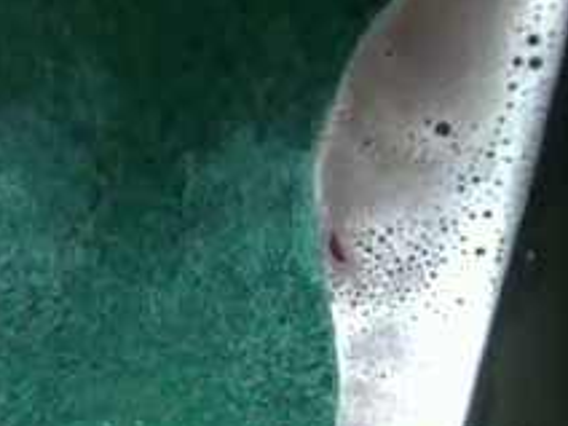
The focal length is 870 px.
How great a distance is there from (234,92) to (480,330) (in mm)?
67

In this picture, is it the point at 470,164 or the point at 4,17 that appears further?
the point at 470,164

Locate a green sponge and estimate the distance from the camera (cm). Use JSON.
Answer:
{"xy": [156, 175], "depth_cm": 12.8}

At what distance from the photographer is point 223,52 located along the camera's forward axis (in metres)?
0.127

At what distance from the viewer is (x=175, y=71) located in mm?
125

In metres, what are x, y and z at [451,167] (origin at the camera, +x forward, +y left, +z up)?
(0.159, -0.027, 0.008)

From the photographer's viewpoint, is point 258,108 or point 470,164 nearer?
point 258,108

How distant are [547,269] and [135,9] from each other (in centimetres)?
8.3

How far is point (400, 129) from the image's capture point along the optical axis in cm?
15.5

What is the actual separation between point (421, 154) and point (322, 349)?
0.129ft

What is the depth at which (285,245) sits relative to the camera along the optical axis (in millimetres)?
137

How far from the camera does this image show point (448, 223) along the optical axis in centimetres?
16.1

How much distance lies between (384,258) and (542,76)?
0.132ft

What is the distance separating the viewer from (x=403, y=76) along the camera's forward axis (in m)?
0.154

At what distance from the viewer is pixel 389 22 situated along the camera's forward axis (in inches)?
5.96

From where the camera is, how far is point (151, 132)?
0.127 meters

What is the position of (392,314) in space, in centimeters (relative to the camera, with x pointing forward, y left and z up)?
(16.2, -1.8, -1.8)
